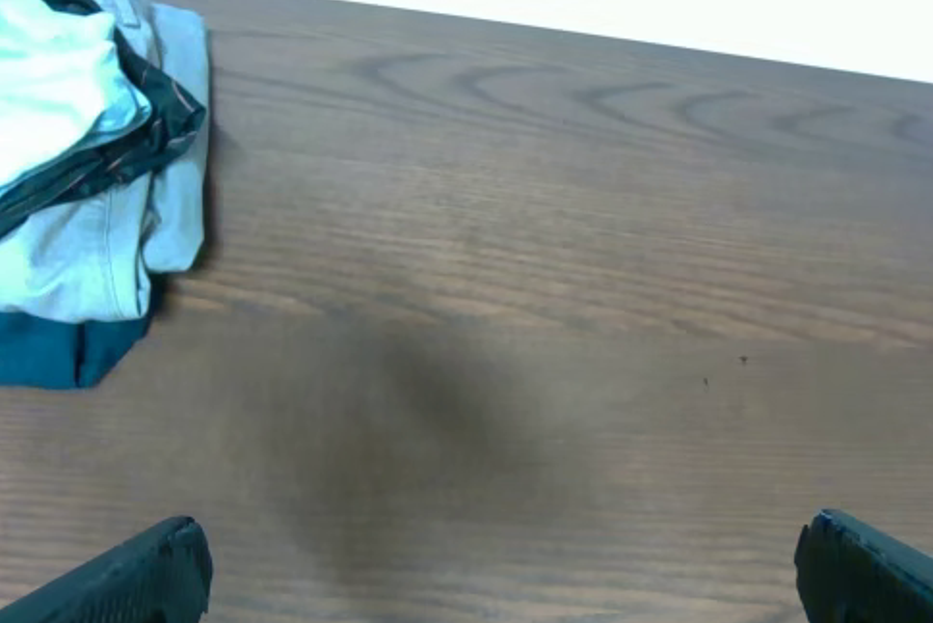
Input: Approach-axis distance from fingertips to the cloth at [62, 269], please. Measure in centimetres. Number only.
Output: 22.9
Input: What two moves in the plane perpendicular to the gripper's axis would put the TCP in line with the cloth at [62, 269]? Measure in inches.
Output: 9.0 to the left, 1.7 down
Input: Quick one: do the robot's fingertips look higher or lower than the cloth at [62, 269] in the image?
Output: lower
